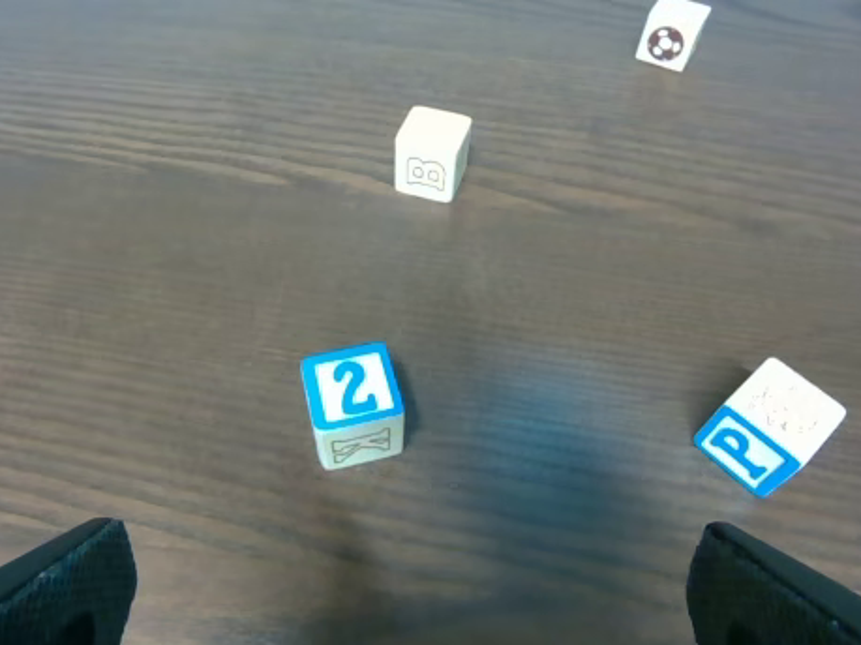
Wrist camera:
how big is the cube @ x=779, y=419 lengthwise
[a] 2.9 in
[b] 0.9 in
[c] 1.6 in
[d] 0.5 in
[c] 1.6 in
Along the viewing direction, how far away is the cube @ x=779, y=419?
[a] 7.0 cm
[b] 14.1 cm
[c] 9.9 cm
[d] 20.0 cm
[d] 20.0 cm
